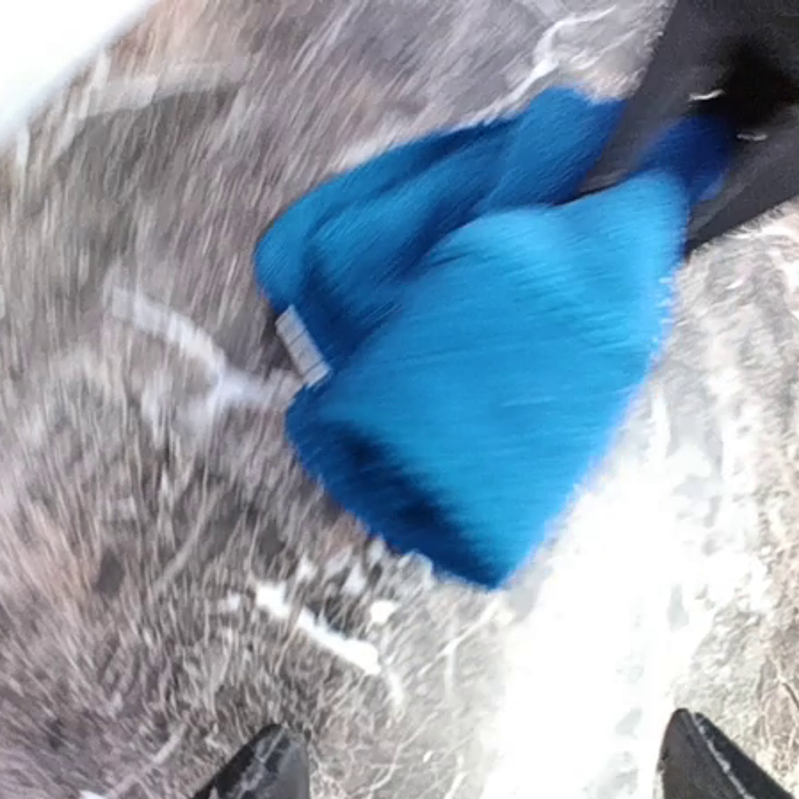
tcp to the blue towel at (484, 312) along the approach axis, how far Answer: About 5.6 centimeters
